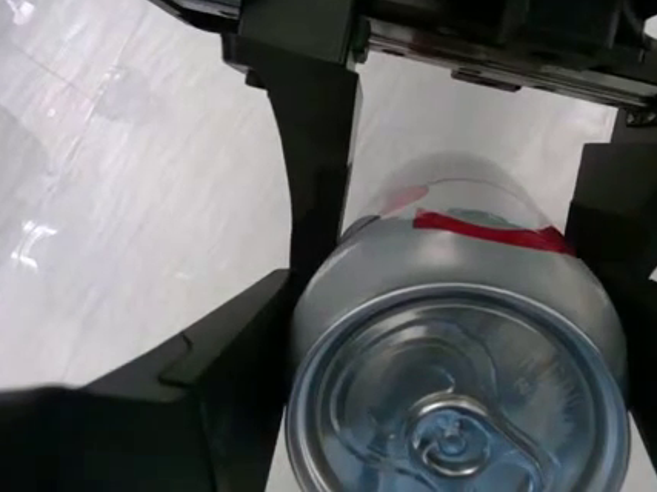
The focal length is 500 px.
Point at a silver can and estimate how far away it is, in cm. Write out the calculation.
Position in the image: (460, 352)
Edge pixels: (293, 323), (619, 323)
Span in the image = 619 − 293 = 326 px
Real span ≈ 5.5 cm
Depth = focal length × real span / span in the image = 500 × 5.5 / 326 = 8.4 cm
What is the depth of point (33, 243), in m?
0.271
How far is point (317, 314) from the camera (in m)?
0.082
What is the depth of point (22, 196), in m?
0.278
